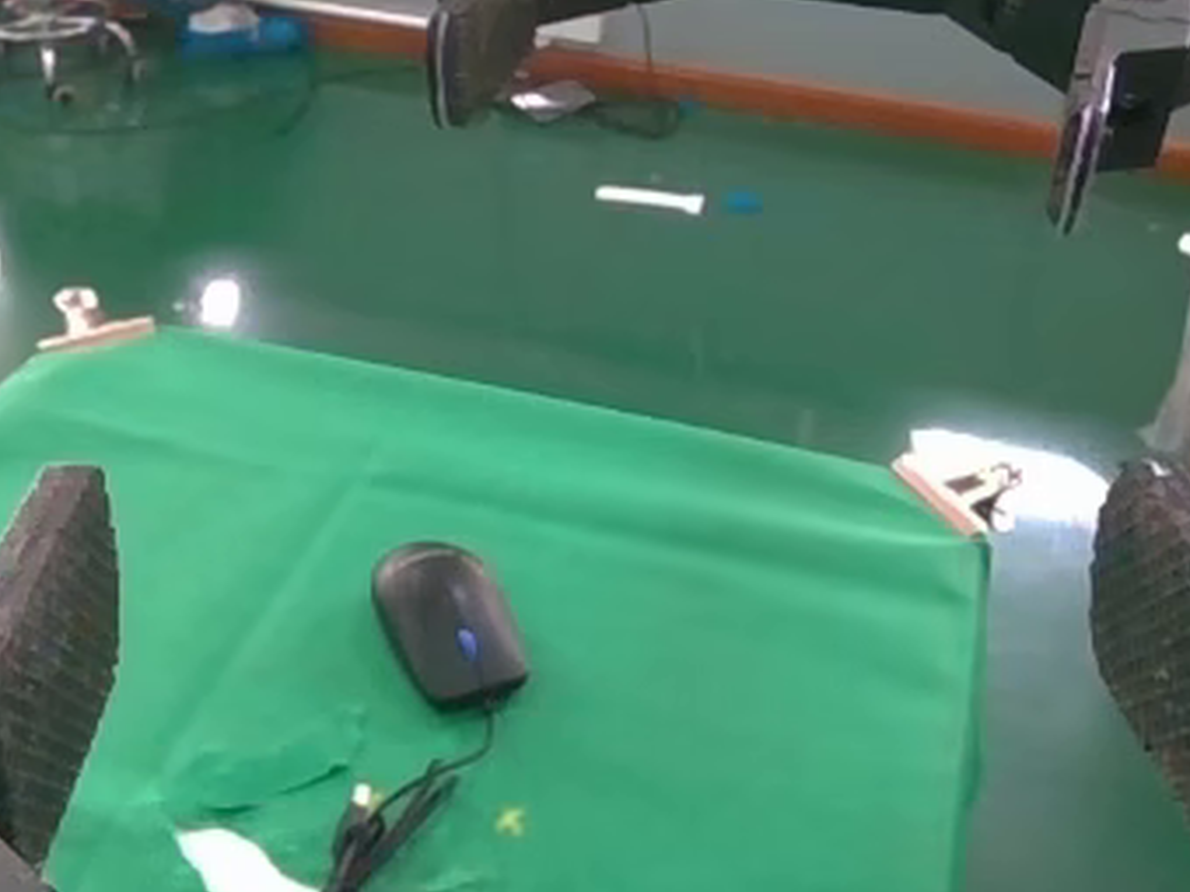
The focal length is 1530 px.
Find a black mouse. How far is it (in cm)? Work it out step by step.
Position in the image: (453, 624)
Edge pixels: (414, 544), (485, 704)
Size in the image = √((485 − 414)² + (704 − 544)²) = 175 px
Physical size ≈ 8.8 cm
Distance from the camera = focal length × physical size ÷ size in the image = 1530 × 8.8 ÷ 175 = 76.9 cm
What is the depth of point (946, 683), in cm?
74.1
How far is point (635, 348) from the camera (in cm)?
230.2
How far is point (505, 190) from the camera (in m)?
2.750
